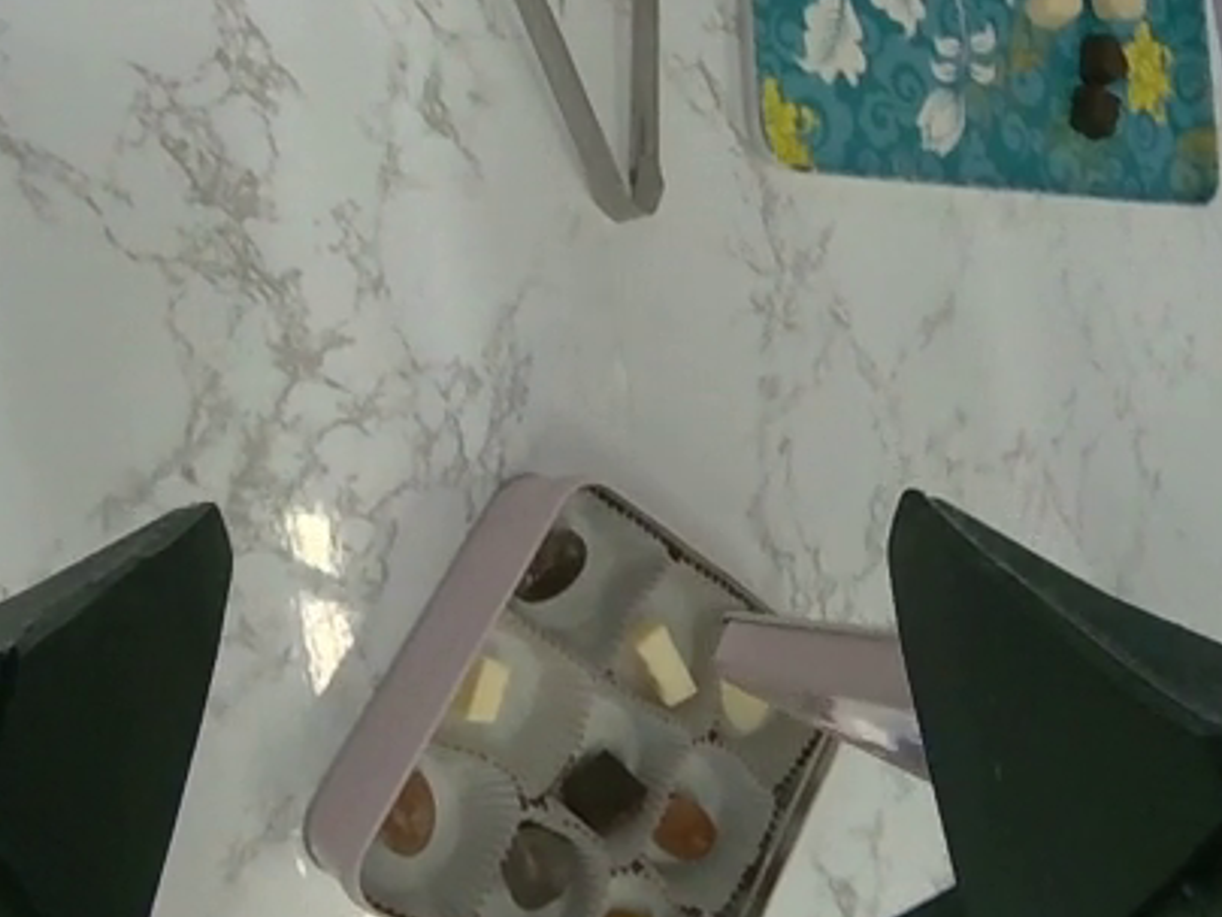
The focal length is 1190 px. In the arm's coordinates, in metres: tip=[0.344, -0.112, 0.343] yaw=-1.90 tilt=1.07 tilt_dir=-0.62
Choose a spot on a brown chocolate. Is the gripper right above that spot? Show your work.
Brown chocolate: at (603, 794)
Spot straight below the gripper: (147, 522)
Gap right in the image ≈ 0.184 m
Gap up in the image ≈ -0.116 m
Image right, in the arm's axes = (cos(yaw), sin(yaw)) = (cos(-1.90), sin(-1.90)) = (-0.323, -0.946)
Image up, in the arm's axes = (-sin(yaw), cos(yaw)) = (0.946, -0.323)
Move = gap right × image right + gap up × image up = 0.184 × (-0.323, -0.946) + (-0.116) × (0.946, -0.323) = (-0.169, -0.137) m
Goal = tip + move = (0.344, -0.112) + (-0.169, -0.137) = (0.175, -0.249) m
Distance to move = √((-0.169)² + (-0.137)²) = 0.218 m
Lined up (within 0.02 m)? 0.218 ≥ 0.02, so no
